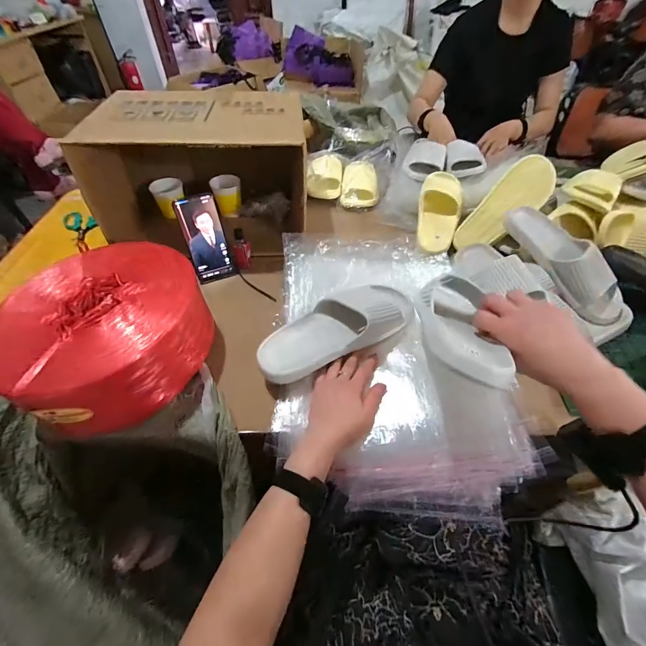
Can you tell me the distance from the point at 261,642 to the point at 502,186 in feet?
2.86

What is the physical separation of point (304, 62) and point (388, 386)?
2620 millimetres

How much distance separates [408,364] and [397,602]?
298 mm

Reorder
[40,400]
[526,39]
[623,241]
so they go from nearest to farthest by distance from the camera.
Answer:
[40,400] → [623,241] → [526,39]

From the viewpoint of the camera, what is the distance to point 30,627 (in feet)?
1.78

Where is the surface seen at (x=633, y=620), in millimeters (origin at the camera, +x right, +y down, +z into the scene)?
(460, 440, 494)

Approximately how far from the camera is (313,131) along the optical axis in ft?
3.84

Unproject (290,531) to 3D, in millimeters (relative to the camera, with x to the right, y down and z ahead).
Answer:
(-35, 232, 379)

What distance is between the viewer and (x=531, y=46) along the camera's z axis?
105.7cm

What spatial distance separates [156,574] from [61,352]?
1.839 feet

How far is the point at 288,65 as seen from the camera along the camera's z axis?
228.0 cm

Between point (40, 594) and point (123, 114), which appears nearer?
point (40, 594)

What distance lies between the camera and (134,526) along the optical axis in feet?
2.31

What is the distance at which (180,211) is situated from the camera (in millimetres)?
635

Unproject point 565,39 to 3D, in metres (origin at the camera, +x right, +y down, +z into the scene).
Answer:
(0.772, -0.898, 1.029)

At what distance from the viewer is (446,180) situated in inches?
32.42

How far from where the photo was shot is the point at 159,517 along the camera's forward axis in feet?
2.45

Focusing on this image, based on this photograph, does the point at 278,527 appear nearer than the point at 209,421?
Yes

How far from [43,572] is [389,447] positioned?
552 mm

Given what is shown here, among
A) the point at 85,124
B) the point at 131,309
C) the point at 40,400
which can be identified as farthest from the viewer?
the point at 85,124

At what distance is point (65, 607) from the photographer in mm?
507

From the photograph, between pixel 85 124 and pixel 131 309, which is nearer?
pixel 131 309

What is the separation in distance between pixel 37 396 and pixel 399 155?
1076 millimetres
